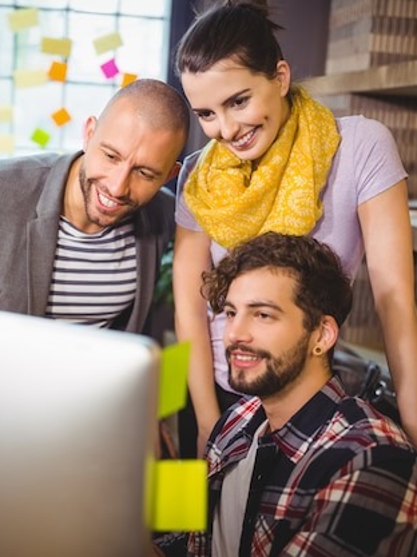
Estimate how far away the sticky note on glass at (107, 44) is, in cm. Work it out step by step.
Edges: (94, 47), (121, 38)
Physical size ≈ 13.0 cm
Size in pixels = √((121 − 94)² + (47 − 38)²) = 28 px
Focal length ≈ 780 px
Depth = focal length × physical size ÷ size in pixels = 780 × 13.0 ÷ 28 = 362.1 cm
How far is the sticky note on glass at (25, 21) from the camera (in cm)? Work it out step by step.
Edges: (8, 20), (38, 20)
Physical size ≈ 13.8 cm
Size in pixels = 38 − 8 = 30 px
Depth = focal length × physical size ÷ size in pixels = 780 × 13.8 ÷ 30 = 358.8 cm
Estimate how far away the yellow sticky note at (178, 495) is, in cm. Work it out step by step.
Edges: (178, 459), (178, 532)
Physical size ≈ 6.4 cm
Size in pixels = 532 − 459 = 73 px
Depth = focal length × physical size ÷ size in pixels = 780 × 6.4 ÷ 73 = 68.4 cm
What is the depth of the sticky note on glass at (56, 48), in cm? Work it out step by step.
Edges: (40, 46), (71, 47)
Physical size ≈ 14.0 cm
Size in pixels = √((71 − 40)² + (47 − 46)²) = 31 px
Depth = focal length × physical size ÷ size in pixels = 780 × 14.0 ÷ 31 = 352.3 cm
